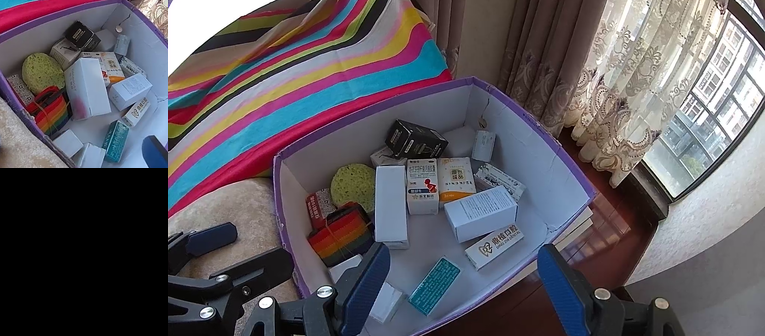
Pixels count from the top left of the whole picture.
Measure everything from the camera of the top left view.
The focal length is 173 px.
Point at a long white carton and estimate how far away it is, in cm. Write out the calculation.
Location: (87, 89)
Opposite edges: (79, 58), (92, 117)
Size in pixels = √((92 − 79)² + (117 − 58)²) = 60 px
True size ≈ 8.6 cm
Depth = focal length × true size ÷ size in pixels = 173 × 8.6 ÷ 60 = 24.8 cm
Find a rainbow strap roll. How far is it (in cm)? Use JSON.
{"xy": [50, 116], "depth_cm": 23.1}
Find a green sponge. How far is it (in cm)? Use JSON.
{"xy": [42, 72], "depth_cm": 27.1}
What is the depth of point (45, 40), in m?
0.27
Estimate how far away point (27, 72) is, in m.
0.25
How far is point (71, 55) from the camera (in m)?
0.29
